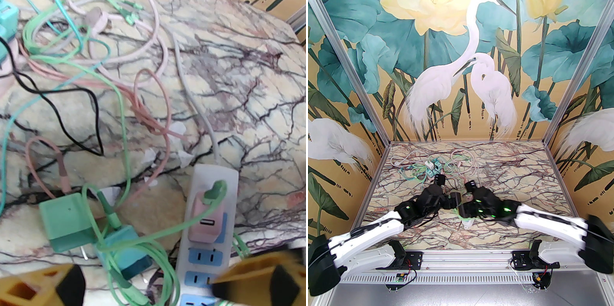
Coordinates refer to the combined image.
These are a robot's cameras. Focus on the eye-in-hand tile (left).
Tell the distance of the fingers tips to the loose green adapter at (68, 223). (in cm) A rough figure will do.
14 cm.
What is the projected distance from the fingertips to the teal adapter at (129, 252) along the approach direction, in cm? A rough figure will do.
9 cm.
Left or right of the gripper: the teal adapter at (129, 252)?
Left.
